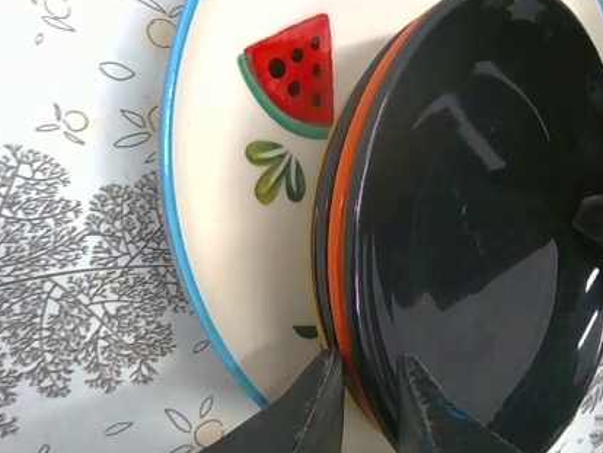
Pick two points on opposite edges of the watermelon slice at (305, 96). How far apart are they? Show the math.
Real size ≈ 3.1 cm
Endpoints: (279, 32), (323, 137)
Size in pixels = √((323 - 279)² + (137 - 32)²) = 114 px
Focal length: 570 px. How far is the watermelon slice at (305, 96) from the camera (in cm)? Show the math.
Depth = focal length × real size / size in pixels = 570 × 3.1 / 114 = 15.5 cm
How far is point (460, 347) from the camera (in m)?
0.182
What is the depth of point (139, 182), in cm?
16.1
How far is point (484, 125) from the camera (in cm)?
17.6
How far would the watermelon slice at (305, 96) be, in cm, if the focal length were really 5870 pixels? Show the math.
Depth = focal length × real size / size in pixels = 5870 × 3.1 / 114 = 159.6 cm
